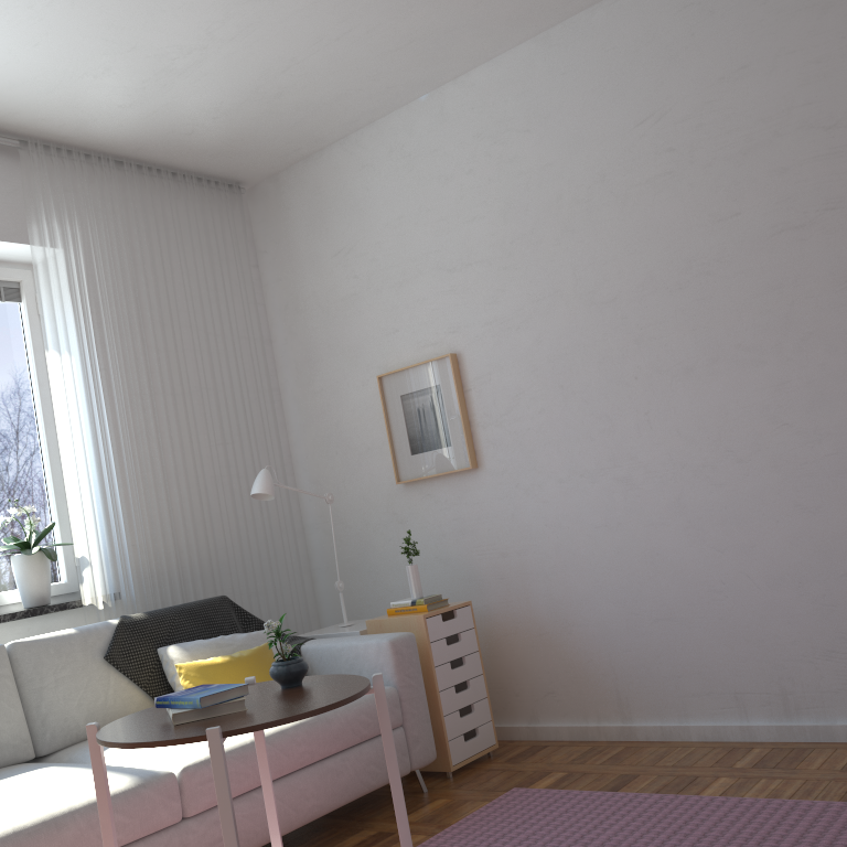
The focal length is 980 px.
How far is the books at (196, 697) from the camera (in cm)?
216.5
